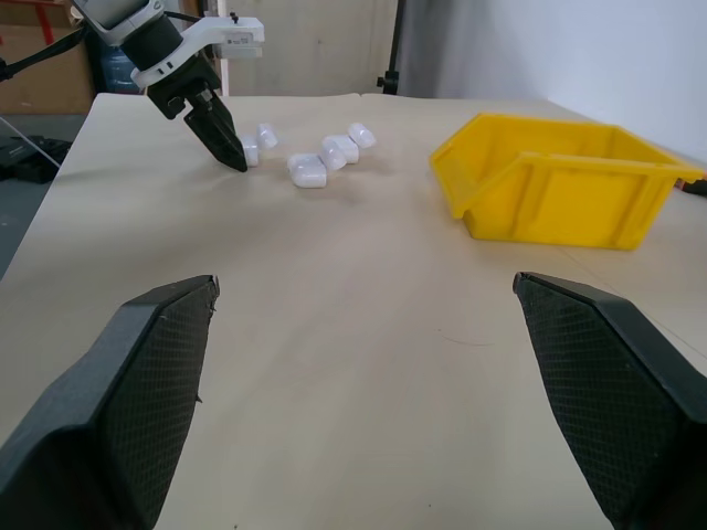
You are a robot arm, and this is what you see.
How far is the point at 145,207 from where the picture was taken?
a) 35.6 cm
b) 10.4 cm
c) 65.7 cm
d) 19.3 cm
a) 35.6 cm

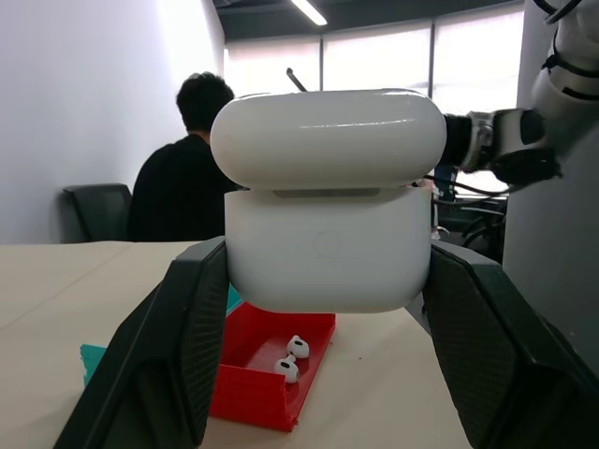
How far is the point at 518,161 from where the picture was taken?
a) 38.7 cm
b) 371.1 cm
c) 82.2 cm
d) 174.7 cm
a) 38.7 cm

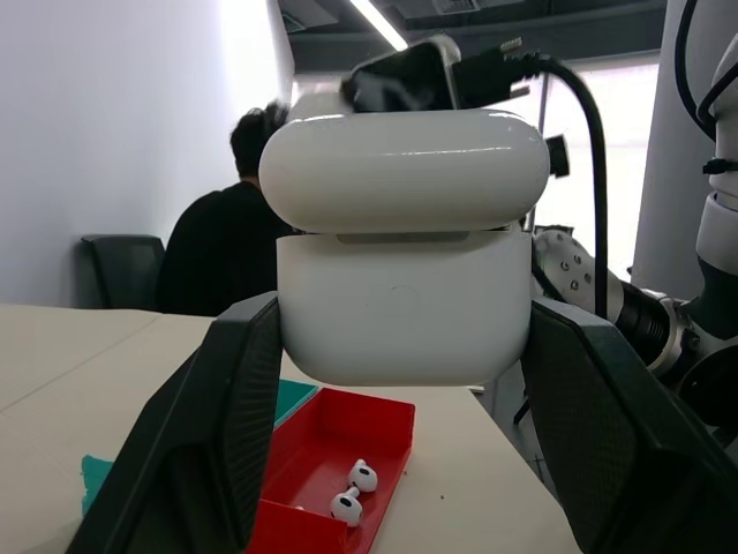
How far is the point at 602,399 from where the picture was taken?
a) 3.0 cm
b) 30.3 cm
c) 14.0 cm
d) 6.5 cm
d) 6.5 cm

